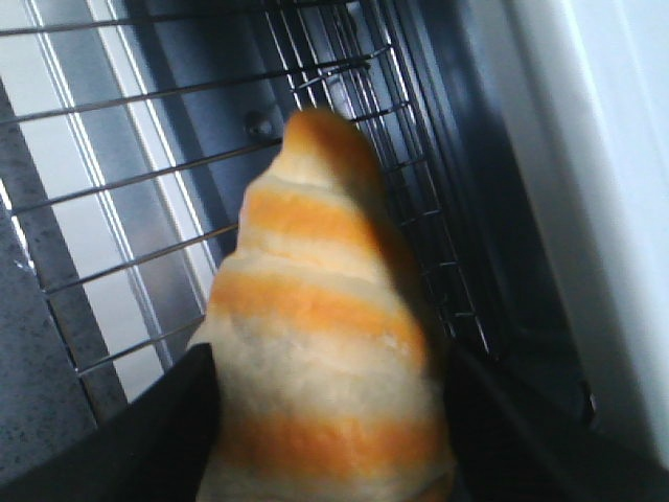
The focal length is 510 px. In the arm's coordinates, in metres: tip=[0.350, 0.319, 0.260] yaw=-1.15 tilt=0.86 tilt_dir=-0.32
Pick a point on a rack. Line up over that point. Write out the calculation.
Rack: pixel (137, 178)
Spot straight below the gripper: (341, 379)
Gap right in the image ~ -0.019 m
Gap up in the image ~ 0.075 m
Image right, in the arm's axes = (cos(yaw), sin(yaw)) = (cos(-1.15), sin(-1.15)) = (0.408, -0.913)
Image up, in the arm's axes = (-sin(yaw), cos(yaw)) = (0.913, 0.408)
Move = gap right * image right + gap up * image up = -0.019 * (0.408, -0.913) + 0.075 * (0.913, 0.408) = (0.061, 0.048) m
Goal = tip + move = (0.350, 0.319) + (0.061, 0.048) = (0.411, 0.367) m
Distance to move = sqrt(0.061**2 + 0.048**2) = 0.078 m
Lined up before moving (within 0.02 m)? 0.078 >= 0.02, so no
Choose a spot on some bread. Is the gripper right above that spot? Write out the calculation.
Bread: pixel (315, 314)
Spot straight below the gripper: (341, 379)
Gap right in the image ~ -0.016 m
Gap up in the image ~ 0.014 m
Image right, in the arm's axes = (cos(yaw), sin(yaw)) = (cos(-1.15), sin(-1.15)) = (0.408, -0.913)
Image up, in the arm's axes = (-sin(yaw), cos(yaw)) = (0.913, 0.408)
Move = gap right * image right + gap up * image up = -0.016 * (0.408, -0.913) + 0.014 * (0.913, 0.408) = (0.006, 0.020) m
Goal = tip + move = (0.350, 0.319) + (0.006, 0.020) = (0.356, 0.339) m
Distance to move = sqrt(0.006**2 + 0.020**2) = 0.021 m
Lined up (within 0.02 m)? 0.021 >= 0.02, so no
